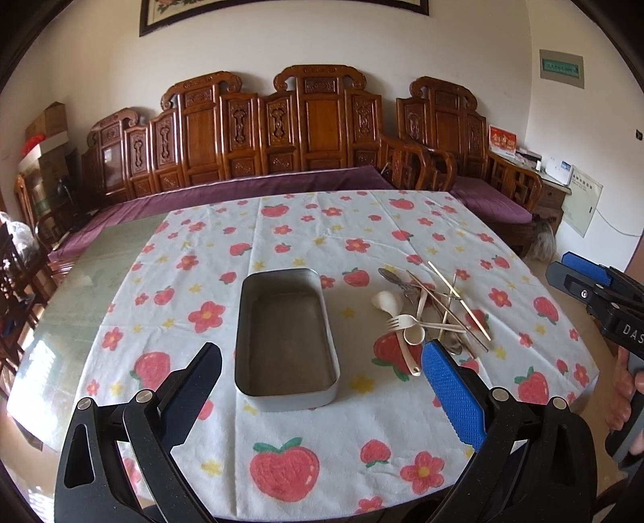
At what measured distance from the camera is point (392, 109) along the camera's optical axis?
4.018 feet

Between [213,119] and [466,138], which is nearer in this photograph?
[213,119]

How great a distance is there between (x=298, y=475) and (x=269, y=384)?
12.9 cm

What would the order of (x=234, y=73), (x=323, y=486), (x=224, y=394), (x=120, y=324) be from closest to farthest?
(x=323, y=486)
(x=224, y=394)
(x=120, y=324)
(x=234, y=73)

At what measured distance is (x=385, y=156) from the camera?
4.115 ft

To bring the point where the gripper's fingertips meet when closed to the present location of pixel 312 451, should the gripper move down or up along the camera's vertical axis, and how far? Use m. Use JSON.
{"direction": "down", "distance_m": 0.172}

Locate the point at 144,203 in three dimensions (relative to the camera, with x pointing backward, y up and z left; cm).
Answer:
(-111.5, 40.2, 101.5)

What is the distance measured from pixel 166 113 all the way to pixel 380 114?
128.4 centimetres

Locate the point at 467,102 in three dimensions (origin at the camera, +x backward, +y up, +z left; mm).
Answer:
(-1146, 1150, -976)

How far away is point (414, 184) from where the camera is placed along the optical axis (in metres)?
0.982

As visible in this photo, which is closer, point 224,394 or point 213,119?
point 224,394

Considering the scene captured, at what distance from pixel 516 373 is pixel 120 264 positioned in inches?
35.83

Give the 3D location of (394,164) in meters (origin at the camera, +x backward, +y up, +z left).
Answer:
(-1.120, 0.547, -0.364)

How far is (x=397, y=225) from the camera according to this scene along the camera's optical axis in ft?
2.023

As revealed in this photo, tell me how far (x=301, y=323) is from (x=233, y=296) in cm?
14.2

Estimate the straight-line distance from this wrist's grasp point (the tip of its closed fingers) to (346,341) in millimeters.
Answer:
237

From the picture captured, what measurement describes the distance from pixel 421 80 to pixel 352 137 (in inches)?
24.37

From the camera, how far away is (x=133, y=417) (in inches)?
2.00

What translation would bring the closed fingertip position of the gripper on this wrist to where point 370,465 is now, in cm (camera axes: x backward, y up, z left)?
(-8.7, -18.5, -5.6)

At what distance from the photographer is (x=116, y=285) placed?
17.58 inches

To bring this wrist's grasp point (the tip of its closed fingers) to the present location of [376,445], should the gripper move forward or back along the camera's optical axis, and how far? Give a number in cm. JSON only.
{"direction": "forward", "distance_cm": 10.6}

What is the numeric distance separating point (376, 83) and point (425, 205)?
3.289ft

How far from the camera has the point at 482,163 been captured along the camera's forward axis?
52.35 inches

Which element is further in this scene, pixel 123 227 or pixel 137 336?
pixel 123 227

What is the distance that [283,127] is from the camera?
3.912 ft

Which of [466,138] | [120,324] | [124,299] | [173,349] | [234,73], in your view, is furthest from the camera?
[466,138]

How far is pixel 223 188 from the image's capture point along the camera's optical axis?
1.154m
